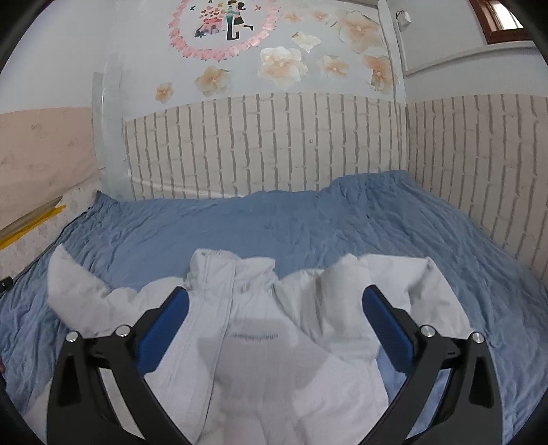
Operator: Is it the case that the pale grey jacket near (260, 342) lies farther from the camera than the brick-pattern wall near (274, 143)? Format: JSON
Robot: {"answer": false}
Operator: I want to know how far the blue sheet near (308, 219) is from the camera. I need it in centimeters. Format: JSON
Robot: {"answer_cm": 84.0}
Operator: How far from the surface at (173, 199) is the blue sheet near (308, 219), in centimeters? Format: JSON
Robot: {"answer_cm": 83.5}
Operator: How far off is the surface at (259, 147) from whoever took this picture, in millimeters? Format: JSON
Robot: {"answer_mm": 1138}
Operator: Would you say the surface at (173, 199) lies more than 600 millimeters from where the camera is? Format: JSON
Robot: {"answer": true}
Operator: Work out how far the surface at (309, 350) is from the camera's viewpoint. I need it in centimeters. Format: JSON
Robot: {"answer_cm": 27.9}
